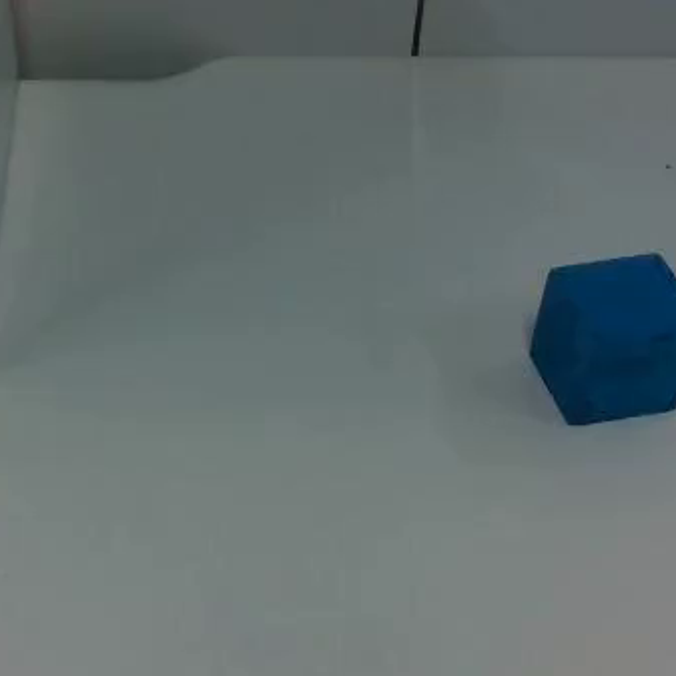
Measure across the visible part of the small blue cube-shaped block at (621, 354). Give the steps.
Real size: about 6.7 cm
Endpoints: (607, 262), (631, 416)
Apparent size = sqrt((631 - 607)^2 + (416 - 262)^2) = 156 px
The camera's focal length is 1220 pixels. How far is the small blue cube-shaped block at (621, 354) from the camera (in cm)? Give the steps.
Distance = focal length * real size / apparent size = 1220 * 6.7 / 156 = 52.4 cm
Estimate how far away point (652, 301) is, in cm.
51.0
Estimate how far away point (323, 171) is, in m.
0.661
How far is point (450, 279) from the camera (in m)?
0.602
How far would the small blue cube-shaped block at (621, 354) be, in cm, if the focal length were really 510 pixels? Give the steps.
Distance = focal length * real size / apparent size = 510 * 6.7 / 156 = 21.9 cm
